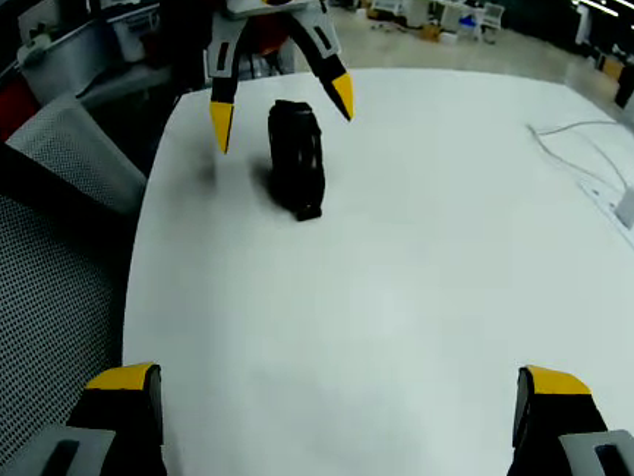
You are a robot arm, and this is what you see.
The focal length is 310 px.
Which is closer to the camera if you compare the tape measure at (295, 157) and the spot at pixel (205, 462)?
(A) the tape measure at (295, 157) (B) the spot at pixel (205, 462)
(B)
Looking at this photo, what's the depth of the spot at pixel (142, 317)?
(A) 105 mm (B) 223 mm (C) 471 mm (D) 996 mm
(B)
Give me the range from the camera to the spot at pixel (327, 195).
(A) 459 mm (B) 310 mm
(B)
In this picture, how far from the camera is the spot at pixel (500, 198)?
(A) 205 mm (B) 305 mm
(B)
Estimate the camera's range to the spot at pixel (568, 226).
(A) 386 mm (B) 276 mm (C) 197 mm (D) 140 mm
(B)
